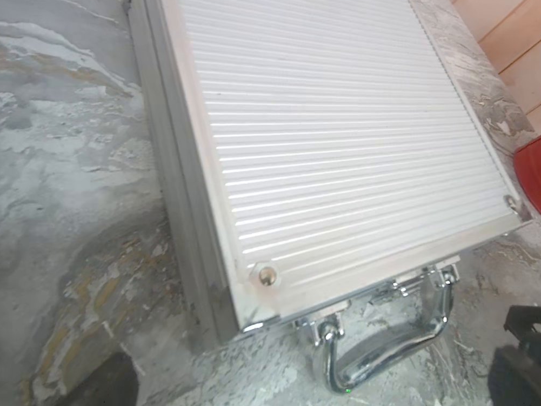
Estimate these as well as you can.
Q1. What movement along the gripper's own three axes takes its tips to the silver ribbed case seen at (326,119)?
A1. Right 0.6 centimetres, then up 2.3 centimetres, then forward 10.7 centimetres.

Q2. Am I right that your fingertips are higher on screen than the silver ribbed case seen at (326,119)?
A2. No.

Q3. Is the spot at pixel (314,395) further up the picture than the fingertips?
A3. No.

